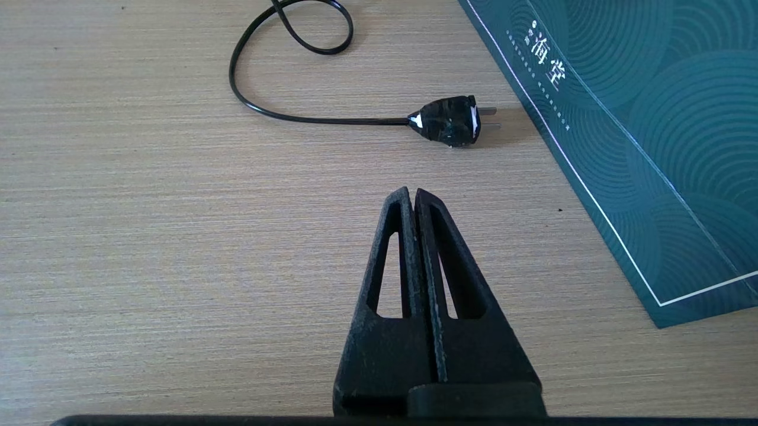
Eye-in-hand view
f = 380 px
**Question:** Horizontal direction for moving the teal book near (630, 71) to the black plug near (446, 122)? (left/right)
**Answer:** Left.

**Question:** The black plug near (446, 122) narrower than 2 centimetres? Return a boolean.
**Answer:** False

